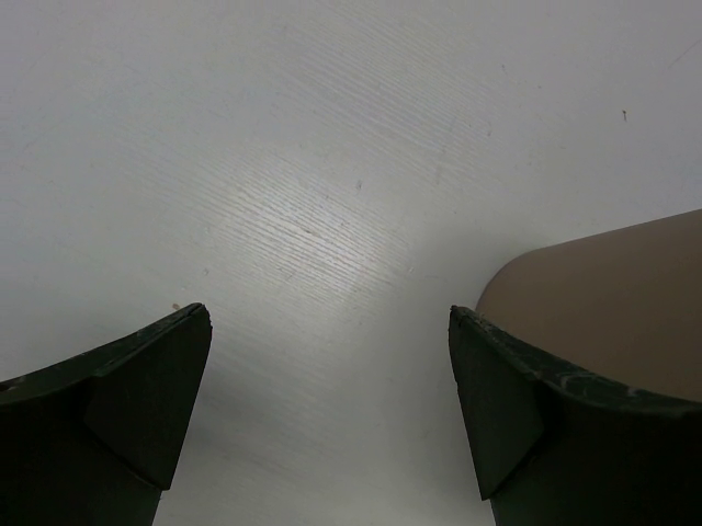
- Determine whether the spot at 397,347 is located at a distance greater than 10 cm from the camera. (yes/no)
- yes
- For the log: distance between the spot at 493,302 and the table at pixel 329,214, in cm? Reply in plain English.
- Straight-line distance, the spot at 493,302 to the table at pixel 329,214: 13.4 cm.
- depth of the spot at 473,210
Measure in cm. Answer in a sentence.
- The estimated depth of the spot at 473,210 from the camera is 33.8 cm.
